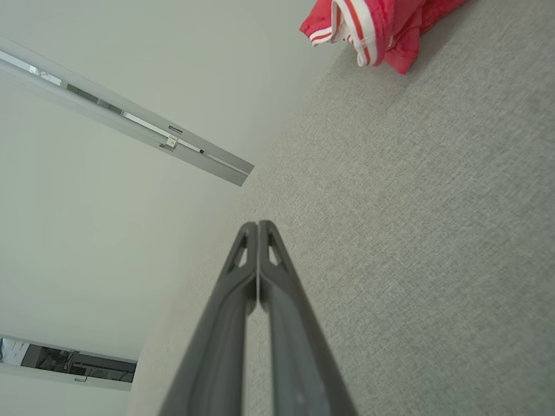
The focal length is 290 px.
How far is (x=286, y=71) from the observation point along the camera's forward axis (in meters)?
0.681

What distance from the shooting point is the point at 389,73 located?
0.256 meters

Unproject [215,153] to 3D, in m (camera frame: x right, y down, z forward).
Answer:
(-0.168, -0.148, 0.759)

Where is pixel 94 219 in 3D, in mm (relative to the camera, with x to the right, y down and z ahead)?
(-536, 35, 778)

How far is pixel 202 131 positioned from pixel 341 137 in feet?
1.722

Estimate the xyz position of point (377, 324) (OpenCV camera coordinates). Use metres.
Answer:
(0.060, 0.070, 0.178)

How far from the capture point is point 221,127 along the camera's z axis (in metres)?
0.721

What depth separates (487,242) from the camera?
14.9 centimetres

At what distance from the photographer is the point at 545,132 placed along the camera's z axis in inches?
5.72

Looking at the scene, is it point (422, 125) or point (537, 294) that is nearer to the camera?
point (537, 294)

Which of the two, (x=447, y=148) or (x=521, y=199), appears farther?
(x=447, y=148)

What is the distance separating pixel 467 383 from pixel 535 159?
4.35 inches

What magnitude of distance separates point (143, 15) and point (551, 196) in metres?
0.708

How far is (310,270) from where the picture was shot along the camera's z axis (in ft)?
0.783

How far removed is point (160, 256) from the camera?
0.900 meters

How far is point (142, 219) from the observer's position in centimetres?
81.4

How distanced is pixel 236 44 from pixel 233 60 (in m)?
0.034

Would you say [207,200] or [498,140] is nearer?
[498,140]

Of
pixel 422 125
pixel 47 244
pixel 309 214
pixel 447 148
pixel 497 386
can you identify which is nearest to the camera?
pixel 497 386

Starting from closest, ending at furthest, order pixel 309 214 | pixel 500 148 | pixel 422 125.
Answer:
pixel 500 148, pixel 422 125, pixel 309 214

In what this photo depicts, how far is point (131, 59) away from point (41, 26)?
187 millimetres

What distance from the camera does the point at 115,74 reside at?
0.604 m

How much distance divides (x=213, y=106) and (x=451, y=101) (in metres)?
0.592
